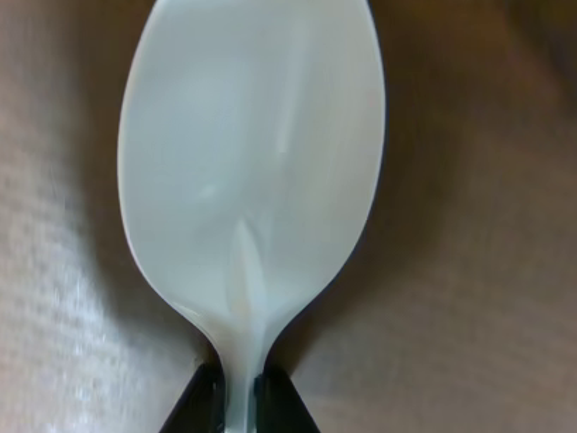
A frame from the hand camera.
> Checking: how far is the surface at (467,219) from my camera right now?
84 mm
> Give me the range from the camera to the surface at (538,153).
79 mm
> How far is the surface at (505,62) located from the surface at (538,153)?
16 mm
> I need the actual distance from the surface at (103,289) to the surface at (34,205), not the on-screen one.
20 mm
